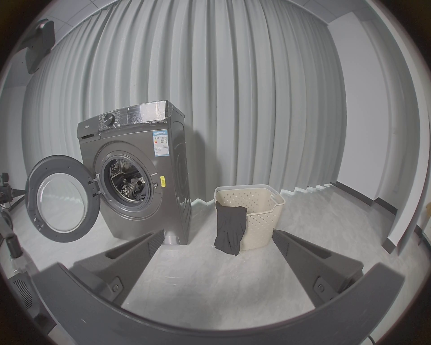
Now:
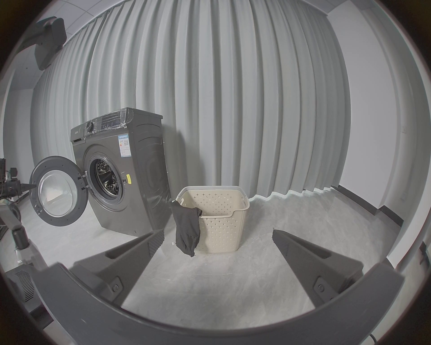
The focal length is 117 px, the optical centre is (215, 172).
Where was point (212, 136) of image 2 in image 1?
[231, 137]
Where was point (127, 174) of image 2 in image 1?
[161, 176]
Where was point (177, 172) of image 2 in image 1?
[193, 174]
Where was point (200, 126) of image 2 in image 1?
[218, 127]
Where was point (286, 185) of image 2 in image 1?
[294, 182]
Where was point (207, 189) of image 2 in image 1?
[237, 189]
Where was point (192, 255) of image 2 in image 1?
[236, 253]
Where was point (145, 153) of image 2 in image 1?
[178, 153]
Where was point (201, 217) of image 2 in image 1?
[247, 215]
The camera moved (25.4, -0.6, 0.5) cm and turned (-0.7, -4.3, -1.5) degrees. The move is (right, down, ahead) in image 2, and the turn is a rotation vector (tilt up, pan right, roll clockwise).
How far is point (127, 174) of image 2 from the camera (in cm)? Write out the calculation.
In image 1: (161, 176)
Lens distortion: too large to triangulate
Estimated depth ≈ 52.8 cm
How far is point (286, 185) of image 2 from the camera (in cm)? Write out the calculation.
In image 1: (294, 182)
Lens distortion: too large to triangulate
Estimated depth ≈ 118.0 cm
